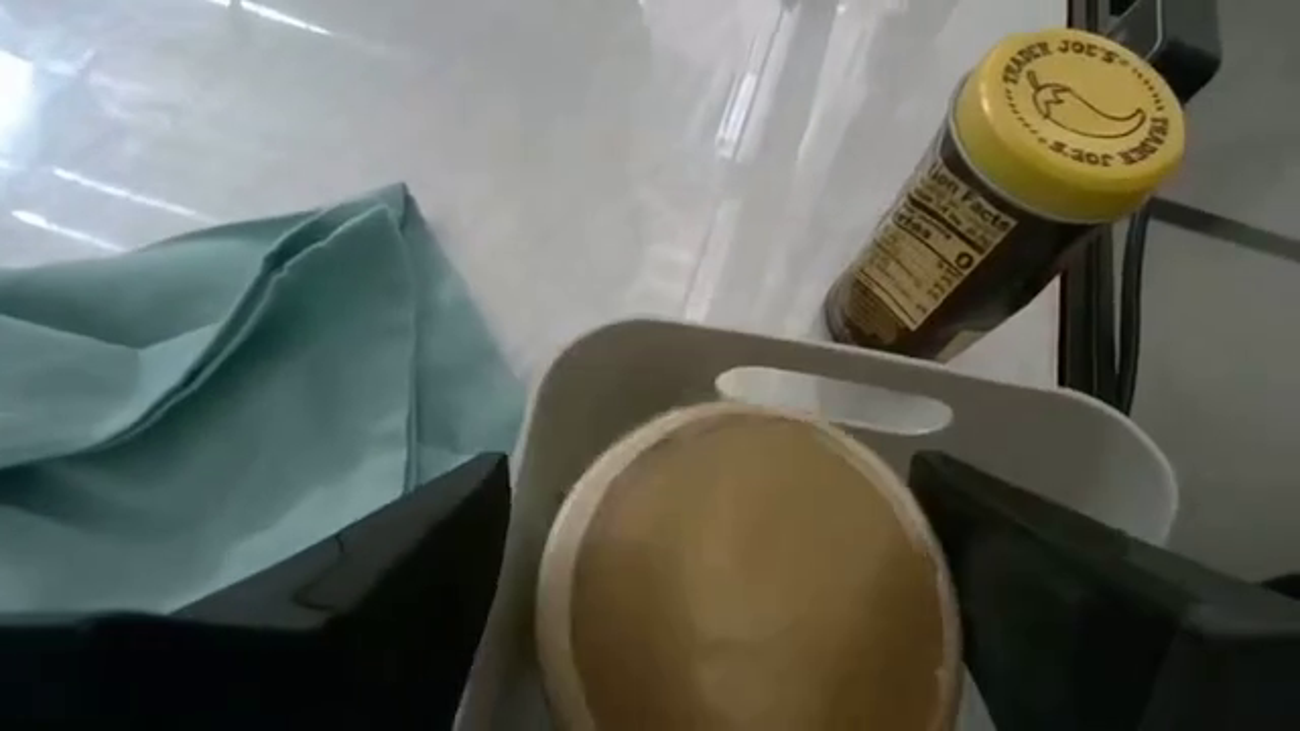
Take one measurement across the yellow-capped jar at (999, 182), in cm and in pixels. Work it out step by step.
True size: about 4.3 cm
Edge pixels: (933, 141), (1086, 237)
Size in the image = sqrt((1086 - 933)^2 + (237 - 141)^2) = 181 px
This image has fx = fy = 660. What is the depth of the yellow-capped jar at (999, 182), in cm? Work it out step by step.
Distance from the camera = focal length * true size / size in the image = 660 * 4.3 / 181 = 15.7 cm
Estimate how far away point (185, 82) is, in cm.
26.4
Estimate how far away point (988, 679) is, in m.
0.084
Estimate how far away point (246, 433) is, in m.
0.186
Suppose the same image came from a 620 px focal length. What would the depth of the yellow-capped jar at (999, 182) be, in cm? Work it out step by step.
Distance from the camera = focal length * true size / size in the image = 620 * 4.3 / 181 = 14.7 cm
